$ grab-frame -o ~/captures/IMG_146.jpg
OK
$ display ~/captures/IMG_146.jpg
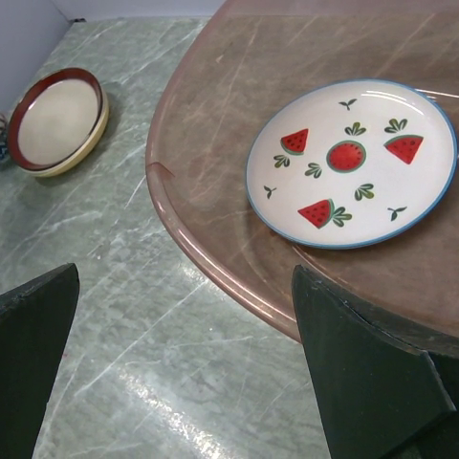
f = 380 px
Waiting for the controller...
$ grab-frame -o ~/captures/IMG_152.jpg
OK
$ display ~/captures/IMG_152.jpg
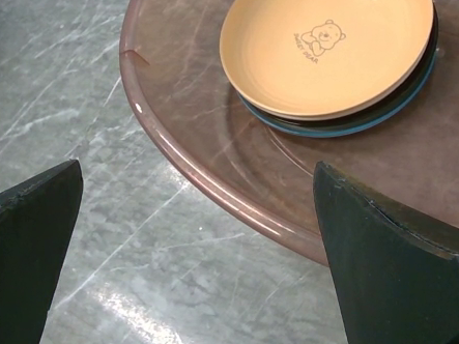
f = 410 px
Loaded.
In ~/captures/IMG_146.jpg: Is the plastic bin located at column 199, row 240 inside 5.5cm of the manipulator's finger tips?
No
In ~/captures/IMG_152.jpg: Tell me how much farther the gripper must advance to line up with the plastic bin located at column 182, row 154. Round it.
7cm
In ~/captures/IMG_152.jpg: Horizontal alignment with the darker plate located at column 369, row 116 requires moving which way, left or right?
Right
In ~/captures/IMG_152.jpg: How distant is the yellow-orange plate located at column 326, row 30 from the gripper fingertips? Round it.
31cm
